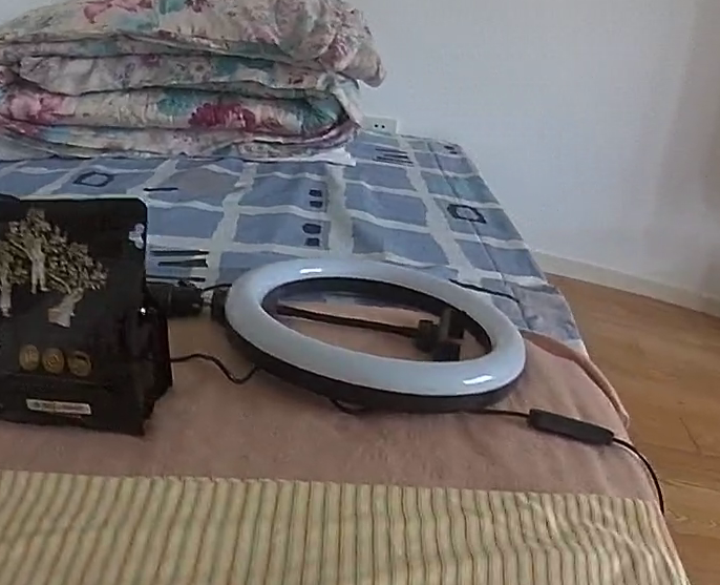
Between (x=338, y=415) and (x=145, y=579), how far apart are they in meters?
0.19

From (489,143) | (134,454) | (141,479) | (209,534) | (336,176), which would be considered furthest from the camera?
(489,143)

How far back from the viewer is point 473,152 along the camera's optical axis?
5.320 ft

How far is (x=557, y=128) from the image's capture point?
1.59 m

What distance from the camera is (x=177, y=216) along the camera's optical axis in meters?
0.84

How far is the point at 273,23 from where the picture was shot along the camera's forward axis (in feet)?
3.33

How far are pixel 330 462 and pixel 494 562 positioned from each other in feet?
0.41

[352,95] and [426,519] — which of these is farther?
[352,95]

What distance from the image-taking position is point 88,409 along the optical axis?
38.2cm

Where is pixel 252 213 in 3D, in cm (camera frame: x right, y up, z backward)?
(-14.1, 11.0, -87.3)

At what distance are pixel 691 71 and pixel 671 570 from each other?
61.37 inches

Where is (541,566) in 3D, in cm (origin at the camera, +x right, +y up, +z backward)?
(10.7, -14.6, -33.0)

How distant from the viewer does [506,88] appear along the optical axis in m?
1.55

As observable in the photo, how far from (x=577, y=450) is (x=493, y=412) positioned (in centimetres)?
7.0

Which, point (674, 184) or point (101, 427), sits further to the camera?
point (674, 184)

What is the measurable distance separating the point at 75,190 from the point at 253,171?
0.967 feet

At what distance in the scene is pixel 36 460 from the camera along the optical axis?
35.9 centimetres

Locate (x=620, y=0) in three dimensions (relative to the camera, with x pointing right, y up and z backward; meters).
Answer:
(0.671, 0.780, -1.436)

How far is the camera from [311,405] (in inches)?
17.64

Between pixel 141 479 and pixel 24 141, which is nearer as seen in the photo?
pixel 141 479

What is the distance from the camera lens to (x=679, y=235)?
1.69 meters

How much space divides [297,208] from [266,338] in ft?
1.53

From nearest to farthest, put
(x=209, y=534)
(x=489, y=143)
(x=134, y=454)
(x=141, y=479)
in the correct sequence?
(x=209, y=534), (x=141, y=479), (x=134, y=454), (x=489, y=143)
